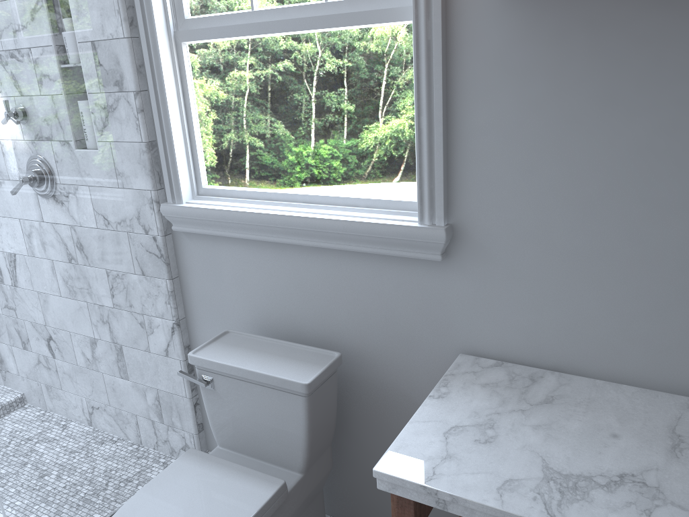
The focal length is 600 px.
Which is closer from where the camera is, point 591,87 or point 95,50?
point 591,87

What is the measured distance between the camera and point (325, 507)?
7.06 feet

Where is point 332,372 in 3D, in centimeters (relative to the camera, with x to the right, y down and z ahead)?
(-3, 34, 175)

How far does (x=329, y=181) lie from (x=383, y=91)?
7.67 ft

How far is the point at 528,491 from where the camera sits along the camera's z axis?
3.71ft

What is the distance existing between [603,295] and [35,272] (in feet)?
13.2

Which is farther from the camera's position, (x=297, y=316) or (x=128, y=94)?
(x=128, y=94)

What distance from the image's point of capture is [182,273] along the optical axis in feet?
7.01

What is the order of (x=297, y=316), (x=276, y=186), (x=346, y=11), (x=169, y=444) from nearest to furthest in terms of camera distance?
(x=346, y=11), (x=297, y=316), (x=169, y=444), (x=276, y=186)

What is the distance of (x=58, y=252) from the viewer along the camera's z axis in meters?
4.31

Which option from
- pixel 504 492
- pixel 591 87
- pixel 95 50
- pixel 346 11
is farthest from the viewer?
pixel 95 50

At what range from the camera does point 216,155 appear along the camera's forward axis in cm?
1369

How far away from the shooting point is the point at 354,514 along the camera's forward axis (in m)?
2.09

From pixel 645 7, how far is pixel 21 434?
423cm

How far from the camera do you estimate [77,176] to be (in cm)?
449

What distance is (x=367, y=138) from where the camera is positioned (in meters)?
13.5

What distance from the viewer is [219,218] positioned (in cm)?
189

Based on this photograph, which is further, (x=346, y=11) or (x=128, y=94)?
(x=128, y=94)

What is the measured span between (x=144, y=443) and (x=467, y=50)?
3.92 metres

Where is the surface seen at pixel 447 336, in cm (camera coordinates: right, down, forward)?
(29, 22, 167)

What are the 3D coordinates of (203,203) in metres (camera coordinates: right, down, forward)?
(-0.46, -0.18, 1.96)

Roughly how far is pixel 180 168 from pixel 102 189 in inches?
114

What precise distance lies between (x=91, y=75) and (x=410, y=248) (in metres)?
4.07
